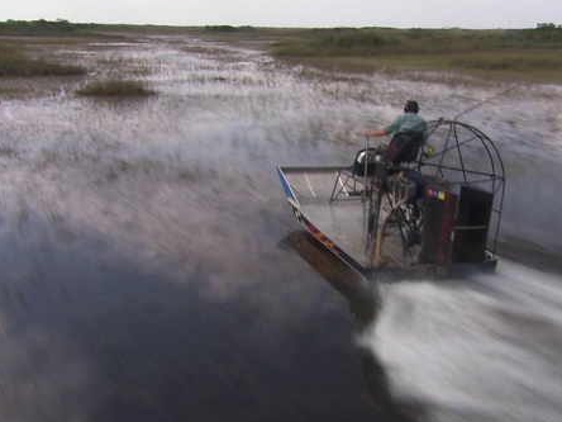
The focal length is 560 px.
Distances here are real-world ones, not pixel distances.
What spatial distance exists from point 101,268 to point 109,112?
1285 cm

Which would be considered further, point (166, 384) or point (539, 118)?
point (539, 118)

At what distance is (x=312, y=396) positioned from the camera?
5167 millimetres

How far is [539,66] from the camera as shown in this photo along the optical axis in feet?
95.2

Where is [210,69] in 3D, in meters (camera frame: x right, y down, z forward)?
(-4.29, -8.68, 34.57)

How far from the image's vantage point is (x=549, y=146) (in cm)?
1418

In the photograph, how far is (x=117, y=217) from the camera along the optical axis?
9.69 m

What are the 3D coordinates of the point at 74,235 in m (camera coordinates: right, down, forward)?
(-3.24, 0.38, 8.89)

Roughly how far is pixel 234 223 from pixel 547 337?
523 centimetres

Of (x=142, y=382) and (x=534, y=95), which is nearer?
(x=142, y=382)

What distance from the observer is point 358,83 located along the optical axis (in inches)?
1081

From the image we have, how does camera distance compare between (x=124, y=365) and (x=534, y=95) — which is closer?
(x=124, y=365)

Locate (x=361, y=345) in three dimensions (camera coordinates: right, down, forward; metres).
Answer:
(0.86, 1.44, 5.96)

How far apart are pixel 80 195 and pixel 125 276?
3917mm

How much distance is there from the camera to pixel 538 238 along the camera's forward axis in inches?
334

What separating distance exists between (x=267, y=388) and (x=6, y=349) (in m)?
2.82

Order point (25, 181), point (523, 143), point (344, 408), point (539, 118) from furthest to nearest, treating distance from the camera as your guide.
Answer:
point (539, 118)
point (523, 143)
point (25, 181)
point (344, 408)

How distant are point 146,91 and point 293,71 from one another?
12493 mm

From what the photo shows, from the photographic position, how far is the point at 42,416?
16.2 feet

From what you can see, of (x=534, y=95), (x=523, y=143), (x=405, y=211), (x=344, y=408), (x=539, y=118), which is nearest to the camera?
(x=344, y=408)

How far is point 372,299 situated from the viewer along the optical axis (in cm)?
684

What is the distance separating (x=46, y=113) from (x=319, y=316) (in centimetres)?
1553

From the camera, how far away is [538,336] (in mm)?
5815
